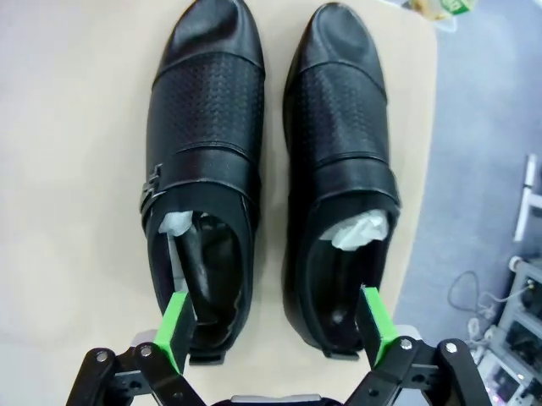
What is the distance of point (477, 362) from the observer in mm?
1593

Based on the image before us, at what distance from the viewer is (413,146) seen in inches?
10.47

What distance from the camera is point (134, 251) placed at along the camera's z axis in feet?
0.838

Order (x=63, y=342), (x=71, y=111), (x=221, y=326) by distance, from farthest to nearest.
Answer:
(x=63, y=342) > (x=71, y=111) > (x=221, y=326)

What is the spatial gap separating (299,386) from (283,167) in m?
0.251

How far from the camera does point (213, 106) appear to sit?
18.0cm

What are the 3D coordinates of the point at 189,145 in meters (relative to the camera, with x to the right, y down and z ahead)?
(-0.048, -0.037, 0.172)

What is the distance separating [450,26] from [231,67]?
1.510 meters

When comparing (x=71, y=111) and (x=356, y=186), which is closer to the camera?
(x=356, y=186)

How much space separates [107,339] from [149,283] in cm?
9.3

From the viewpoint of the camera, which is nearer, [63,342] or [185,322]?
[185,322]

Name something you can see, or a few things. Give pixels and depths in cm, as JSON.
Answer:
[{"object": "shoes", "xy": [204, 169], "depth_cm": 16.1}]

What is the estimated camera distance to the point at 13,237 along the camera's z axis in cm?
23.5

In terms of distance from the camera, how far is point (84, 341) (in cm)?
27.1

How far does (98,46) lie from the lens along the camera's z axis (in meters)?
0.210

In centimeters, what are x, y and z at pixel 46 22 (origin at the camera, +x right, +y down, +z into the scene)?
(-21.4, -17.8, 19.3)

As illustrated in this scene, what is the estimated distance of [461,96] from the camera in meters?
1.206

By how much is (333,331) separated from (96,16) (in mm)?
323
